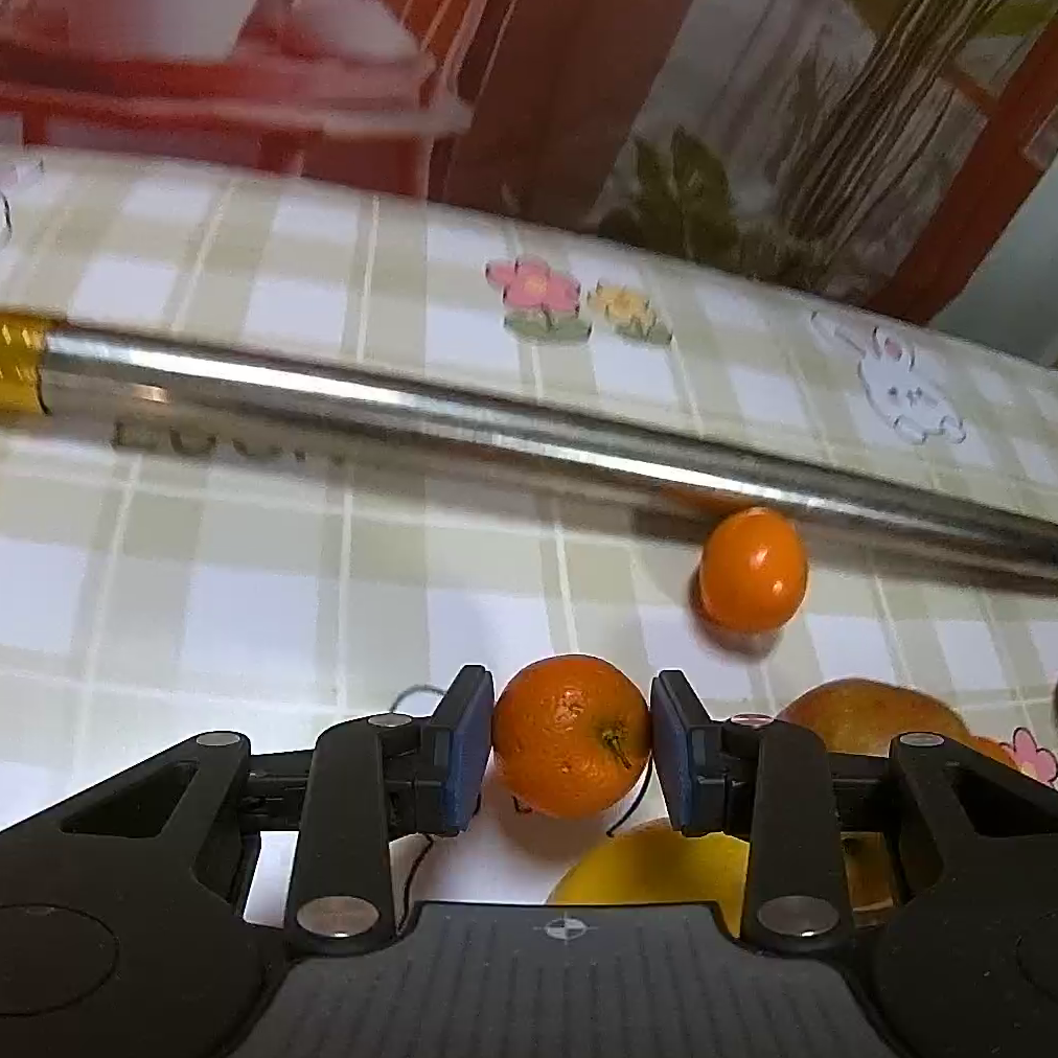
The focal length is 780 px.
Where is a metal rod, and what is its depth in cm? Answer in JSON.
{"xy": [478, 413], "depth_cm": 22.7}
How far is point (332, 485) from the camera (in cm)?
22.4
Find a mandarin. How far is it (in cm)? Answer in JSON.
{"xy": [572, 737], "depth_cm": 13.8}
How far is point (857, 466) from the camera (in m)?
0.326
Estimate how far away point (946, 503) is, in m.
0.284
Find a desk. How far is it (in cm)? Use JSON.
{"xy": [60, 591], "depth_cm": 17.2}
